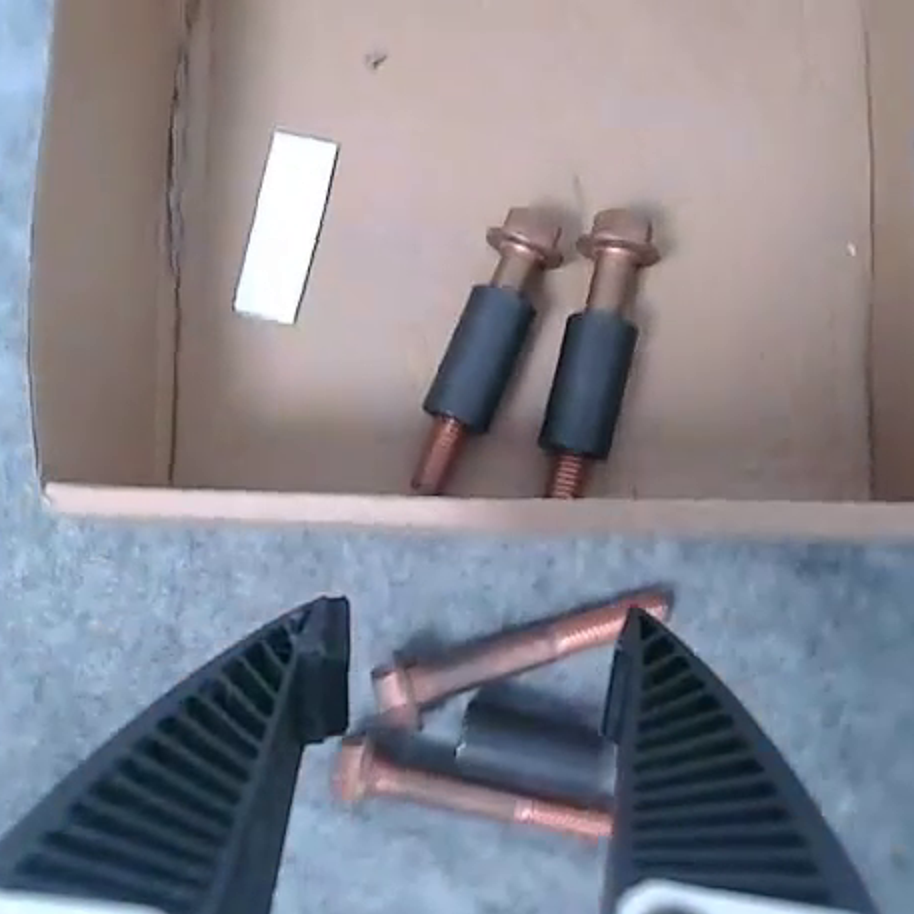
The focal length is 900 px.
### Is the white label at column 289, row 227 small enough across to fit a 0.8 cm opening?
nope

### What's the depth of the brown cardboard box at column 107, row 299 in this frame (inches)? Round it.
Roughly 8 in from the viewpoint.

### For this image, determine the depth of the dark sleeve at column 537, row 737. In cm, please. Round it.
The dark sleeve at column 537, row 737 sits about 21 cm away.

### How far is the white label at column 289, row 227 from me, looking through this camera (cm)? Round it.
Depth: 24 cm.

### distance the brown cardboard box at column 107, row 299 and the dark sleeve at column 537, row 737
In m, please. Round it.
~0.14 m

